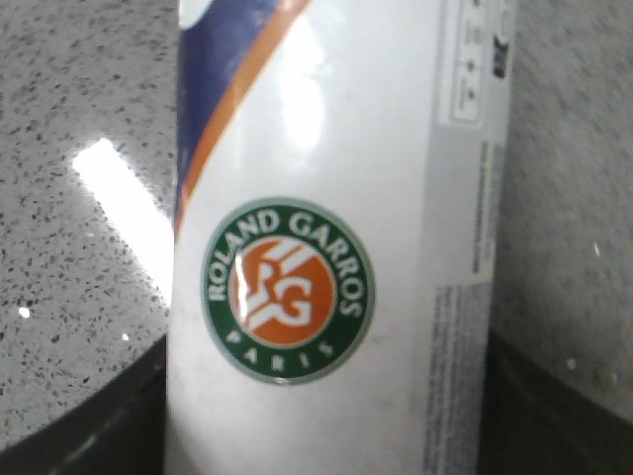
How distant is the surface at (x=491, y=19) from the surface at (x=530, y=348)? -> Around 14.0 centimeters, point to point.
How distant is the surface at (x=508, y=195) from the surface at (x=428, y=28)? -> Around 12.9 centimeters, point to point.
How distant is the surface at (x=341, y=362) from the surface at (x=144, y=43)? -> Around 15.9 centimeters, point to point.
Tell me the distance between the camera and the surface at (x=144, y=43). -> 18.3 centimeters, roughly.
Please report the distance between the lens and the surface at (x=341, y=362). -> Depth: 6.9 centimeters.
